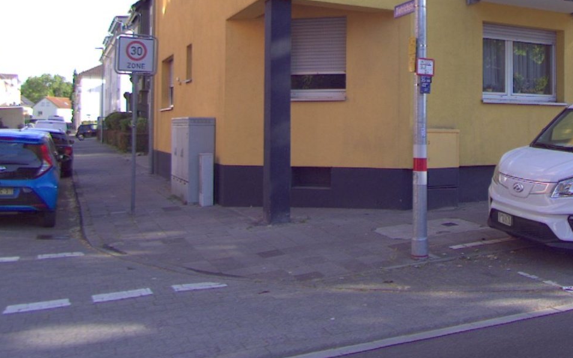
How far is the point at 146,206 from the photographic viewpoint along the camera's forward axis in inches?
464

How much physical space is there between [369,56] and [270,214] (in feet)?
10.2

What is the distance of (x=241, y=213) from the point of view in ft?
34.3

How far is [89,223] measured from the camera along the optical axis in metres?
10.2

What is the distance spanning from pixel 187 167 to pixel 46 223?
257 centimetres

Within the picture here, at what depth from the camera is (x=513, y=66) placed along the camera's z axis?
11341 millimetres

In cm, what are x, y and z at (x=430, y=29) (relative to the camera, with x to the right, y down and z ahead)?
(249, -249, 991)

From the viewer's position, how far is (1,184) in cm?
1001

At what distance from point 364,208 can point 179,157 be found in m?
4.18

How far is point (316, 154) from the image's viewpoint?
34.8 ft

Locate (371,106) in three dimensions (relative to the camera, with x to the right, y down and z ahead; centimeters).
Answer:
(146, -120, 1009)

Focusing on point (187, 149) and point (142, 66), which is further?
point (187, 149)

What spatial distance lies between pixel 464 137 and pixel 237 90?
4.26 m

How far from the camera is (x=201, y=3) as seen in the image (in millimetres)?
12708

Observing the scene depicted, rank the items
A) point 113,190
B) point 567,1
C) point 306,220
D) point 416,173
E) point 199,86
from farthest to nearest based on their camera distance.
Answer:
point 113,190 > point 199,86 > point 567,1 > point 306,220 > point 416,173

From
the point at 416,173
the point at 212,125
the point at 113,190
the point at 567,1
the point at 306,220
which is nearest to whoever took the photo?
the point at 416,173

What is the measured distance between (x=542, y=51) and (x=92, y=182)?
1153cm

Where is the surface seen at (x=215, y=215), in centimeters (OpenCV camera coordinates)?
(-113, 56, 1036)

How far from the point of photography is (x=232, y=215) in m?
10.2

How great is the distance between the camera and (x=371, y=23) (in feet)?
32.7

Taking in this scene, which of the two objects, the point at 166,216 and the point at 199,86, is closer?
the point at 166,216

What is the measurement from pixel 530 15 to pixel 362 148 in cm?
423
